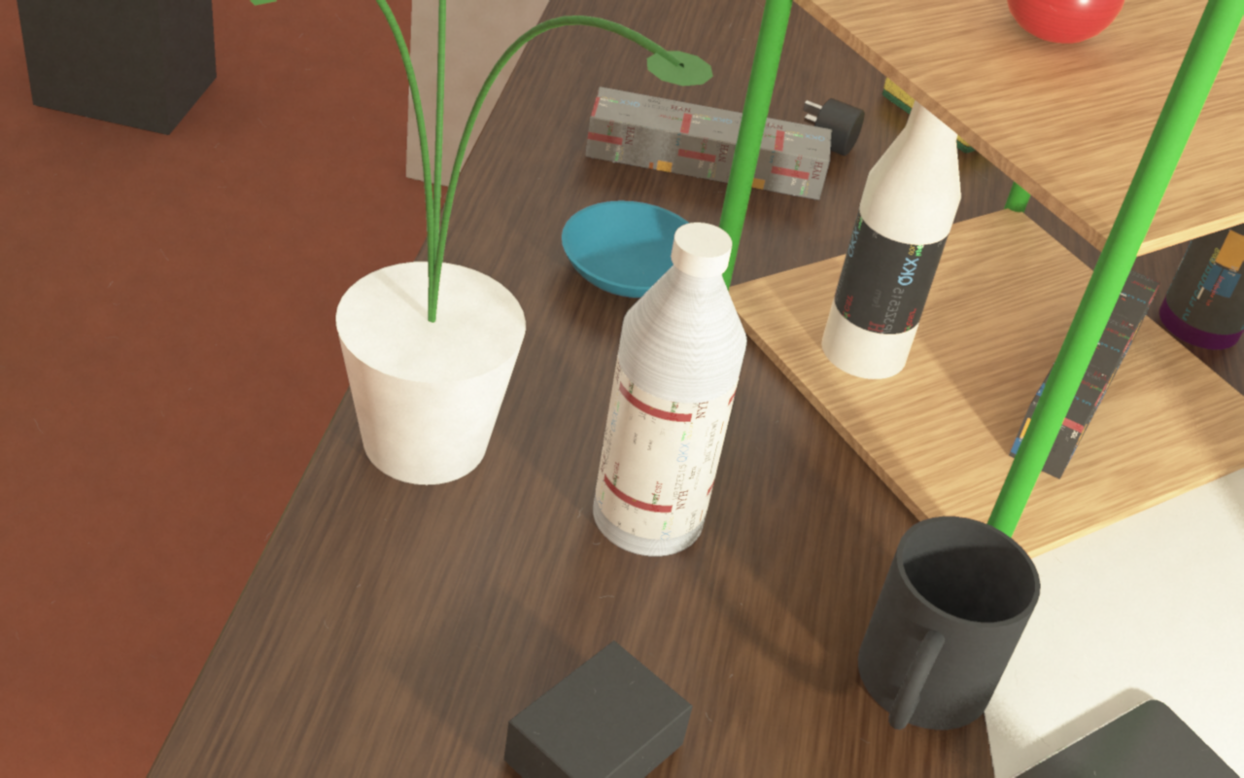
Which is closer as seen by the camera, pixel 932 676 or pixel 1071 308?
pixel 932 676

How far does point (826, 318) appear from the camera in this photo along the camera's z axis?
106.8cm

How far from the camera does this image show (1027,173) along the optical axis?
78.2 cm

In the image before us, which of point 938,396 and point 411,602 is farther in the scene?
point 938,396

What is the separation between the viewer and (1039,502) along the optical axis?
0.955m

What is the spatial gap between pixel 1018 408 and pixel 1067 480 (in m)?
0.069

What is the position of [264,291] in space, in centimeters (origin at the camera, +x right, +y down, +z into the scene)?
(-50.0, -13.7, 209.7)

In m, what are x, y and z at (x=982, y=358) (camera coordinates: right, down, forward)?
(0.254, -0.022, 1.057)

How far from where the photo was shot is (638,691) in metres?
0.774

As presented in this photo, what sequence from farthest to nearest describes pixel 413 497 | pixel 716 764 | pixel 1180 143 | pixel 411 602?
pixel 413 497
pixel 411 602
pixel 716 764
pixel 1180 143

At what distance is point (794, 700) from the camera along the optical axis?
82.7 cm

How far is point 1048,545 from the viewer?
3.046 feet

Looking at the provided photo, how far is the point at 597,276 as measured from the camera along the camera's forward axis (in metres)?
1.043

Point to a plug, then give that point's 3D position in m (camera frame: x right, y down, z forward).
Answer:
(838, 122), at (0.177, -0.218, 1.226)

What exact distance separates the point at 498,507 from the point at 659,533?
101 mm

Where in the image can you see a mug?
[941, 642]

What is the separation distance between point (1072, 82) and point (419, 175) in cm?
158.4

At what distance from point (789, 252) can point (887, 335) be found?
0.535 ft

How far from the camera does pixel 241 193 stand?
225.9 centimetres
